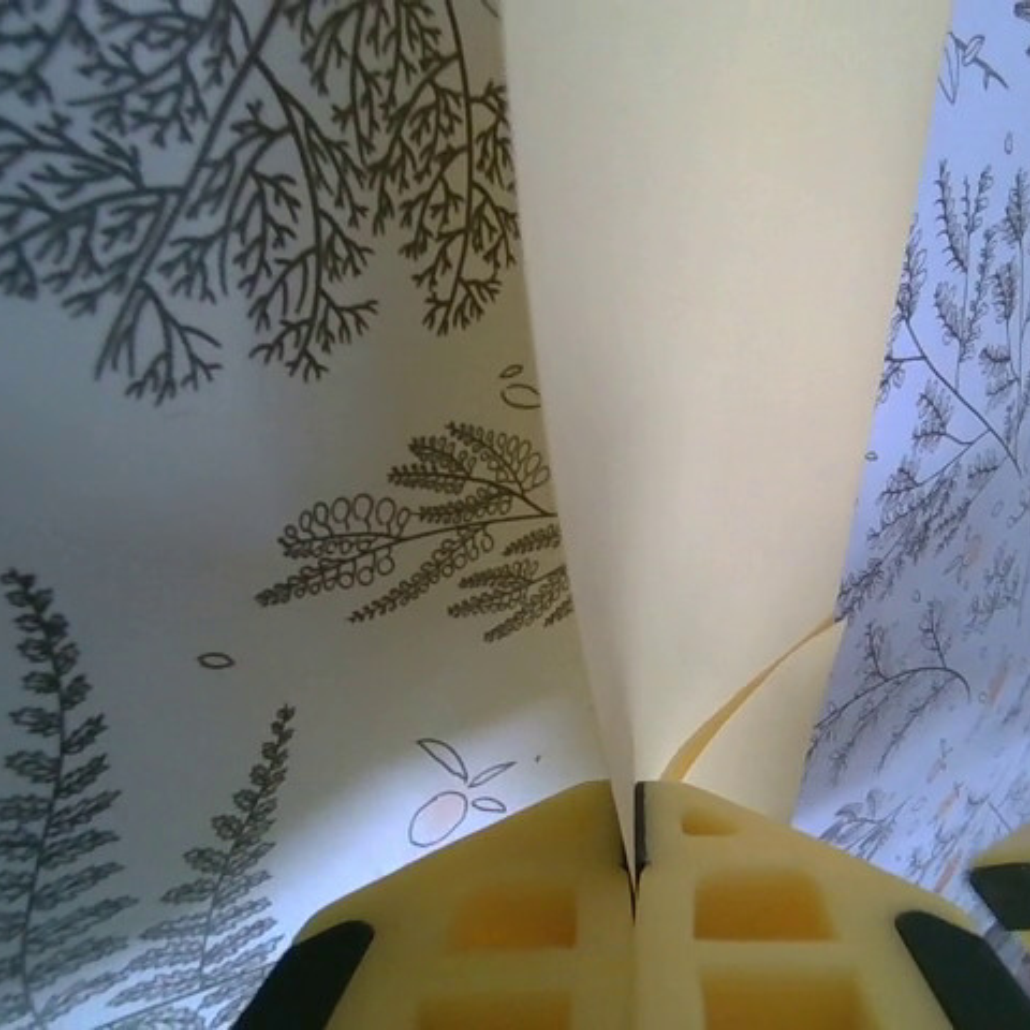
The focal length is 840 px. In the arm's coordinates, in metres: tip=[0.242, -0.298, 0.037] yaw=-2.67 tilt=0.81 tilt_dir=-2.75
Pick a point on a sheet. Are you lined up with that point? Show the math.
Sheet: at (739, 322)
Spot straight below the gripper: (506, 727)
Gap right in the image ≈ 0.035 m
Gap up in the image ≈ 0.046 m
Image right, in the arm's axes = (cos(yaw), sin(yaw)) = (cos(-2.67), sin(-2.67)) = (-0.891, -0.454)
Image up, in the arm's axes = (-sin(yaw), cos(yaw)) = (0.454, -0.891)
Move = gap right · image right + gap up · image up = 0.035 · (-0.891, -0.454) + 0.046 · (0.454, -0.891) = (-0.010, -0.057) m
Target = tip + move = (0.242, -0.298) + (-0.010, -0.057) = (0.232, -0.355) m
Distance to move = √((-0.010)² + (-0.057)²) = 0.058 m
Lined up (within 0.02 m)? 0.058 ≥ 0.02, so no
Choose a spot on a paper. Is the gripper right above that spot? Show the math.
Paper: at (707, 430)
Spot straight below the gripper: (506, 727)
Gap right in the image ≈ 0.029 m
Gap up in the image ≈ 0.035 m
Image right, in the arm's axes = (cos(yaw), sin(yaw)) = (cos(-2.67), sin(-2.67)) = (-0.891, -0.454)
Image up, in the arm's axes = (-sin(yaw), cos(yaw)) = (0.454, -0.891)
Move = gap right · image right + gap up · image up = 0.029 · (-0.891, -0.454) + 0.035 · (0.454, -0.891) = (-0.010, -0.044) m
Target = tip + move = (0.242, -0.298) + (-0.010, -0.044) = (0.232, -0.342) m
Distance to move = √((-0.010)² + (-0.044)²) = 0.045 m
Lined up (within 0.02 m)? 0.045 ≥ 0.02, so no
